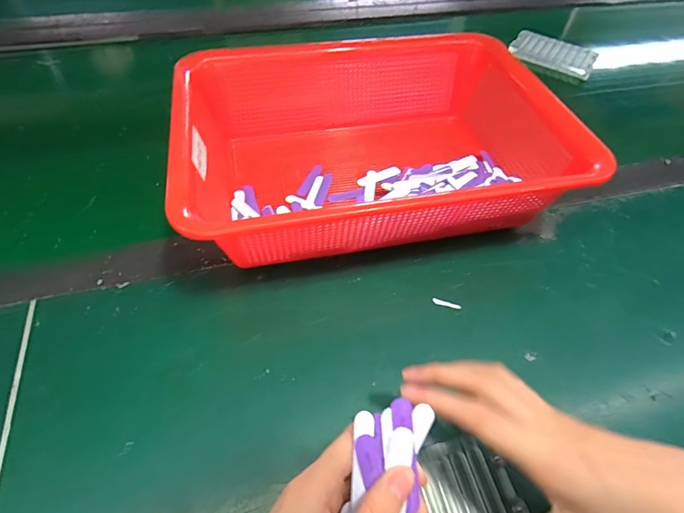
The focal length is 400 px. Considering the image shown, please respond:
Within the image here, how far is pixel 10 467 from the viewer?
0.269 meters

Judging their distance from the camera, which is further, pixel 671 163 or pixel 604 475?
pixel 671 163

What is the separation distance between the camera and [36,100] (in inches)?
20.93

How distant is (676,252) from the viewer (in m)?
0.416

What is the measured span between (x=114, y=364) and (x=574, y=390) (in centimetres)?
36.7

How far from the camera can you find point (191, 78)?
1.328 feet

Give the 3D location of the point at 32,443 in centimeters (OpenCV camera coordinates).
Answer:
(-21.5, 13.0, 27.6)

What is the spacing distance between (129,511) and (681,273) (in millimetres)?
519

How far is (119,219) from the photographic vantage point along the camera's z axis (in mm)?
403

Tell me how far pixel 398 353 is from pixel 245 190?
0.764 feet

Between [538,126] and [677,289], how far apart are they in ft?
0.678

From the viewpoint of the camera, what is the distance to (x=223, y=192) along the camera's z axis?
1.337 feet

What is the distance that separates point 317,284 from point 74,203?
280 millimetres

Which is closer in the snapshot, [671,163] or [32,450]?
[32,450]

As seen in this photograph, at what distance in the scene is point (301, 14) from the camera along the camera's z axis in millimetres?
707

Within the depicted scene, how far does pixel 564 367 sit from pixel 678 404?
0.088 metres

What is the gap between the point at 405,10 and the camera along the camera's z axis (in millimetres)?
731

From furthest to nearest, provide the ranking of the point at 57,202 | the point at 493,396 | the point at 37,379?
1. the point at 57,202
2. the point at 37,379
3. the point at 493,396

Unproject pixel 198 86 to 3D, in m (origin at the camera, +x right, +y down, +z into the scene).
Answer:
(-0.149, -0.176, 0.411)

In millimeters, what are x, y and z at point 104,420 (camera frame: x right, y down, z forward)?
(-172, 119, 287)

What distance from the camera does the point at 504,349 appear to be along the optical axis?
1.102ft

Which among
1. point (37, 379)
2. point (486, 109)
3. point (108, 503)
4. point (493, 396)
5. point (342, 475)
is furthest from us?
point (486, 109)
